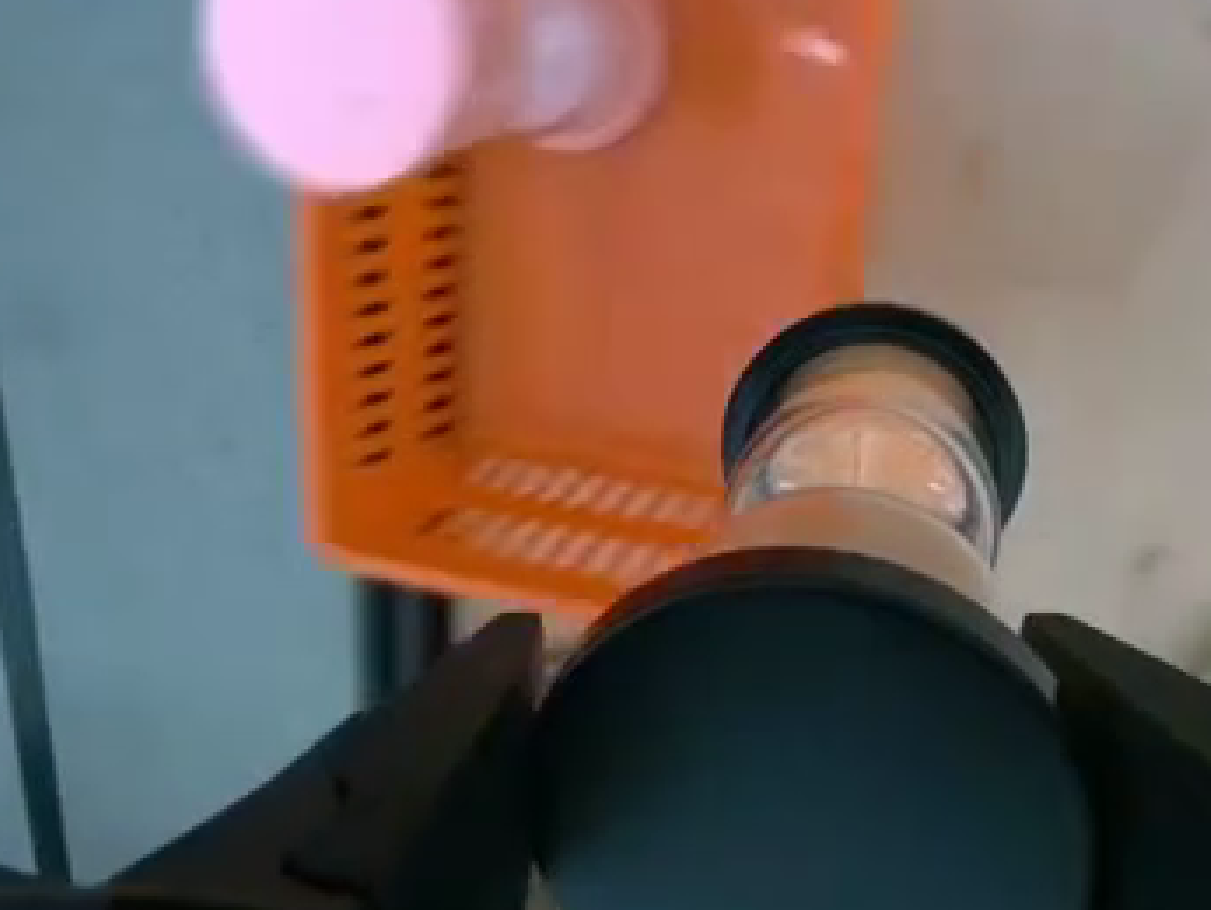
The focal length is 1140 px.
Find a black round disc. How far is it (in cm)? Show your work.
Pixel: (813, 806)
Edge pixels: (540, 808), (1086, 808)
Apparent span = 1086 - 540 = 546 px
True span ≈ 4.0 cm
Distance = focal length * true span / apparent span = 1140 * 4.0 / 546 = 8.4 cm
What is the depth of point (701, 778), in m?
0.083
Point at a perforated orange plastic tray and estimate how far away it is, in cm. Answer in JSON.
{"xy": [547, 292], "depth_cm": 26.5}
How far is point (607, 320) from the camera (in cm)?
26.4
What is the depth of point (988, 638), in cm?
7.8
